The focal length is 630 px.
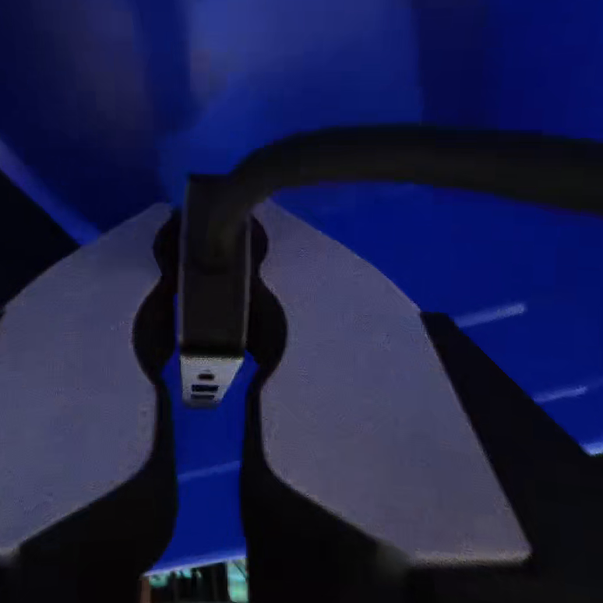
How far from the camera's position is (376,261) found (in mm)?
210

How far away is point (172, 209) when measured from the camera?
0.383 ft

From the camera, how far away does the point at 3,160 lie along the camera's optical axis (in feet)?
0.536

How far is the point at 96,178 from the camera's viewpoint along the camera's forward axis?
17.7 cm

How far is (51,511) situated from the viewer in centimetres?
6.5

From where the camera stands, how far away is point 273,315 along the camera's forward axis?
0.097 metres

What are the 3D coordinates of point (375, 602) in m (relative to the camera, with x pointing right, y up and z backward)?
(0.006, -0.027, -0.062)

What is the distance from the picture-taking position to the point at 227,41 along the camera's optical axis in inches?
5.80

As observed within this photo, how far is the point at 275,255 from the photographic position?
0.108 metres

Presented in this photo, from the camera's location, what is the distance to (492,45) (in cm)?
16.0

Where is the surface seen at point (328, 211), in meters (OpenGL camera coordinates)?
(0.007, 0.033, -0.220)
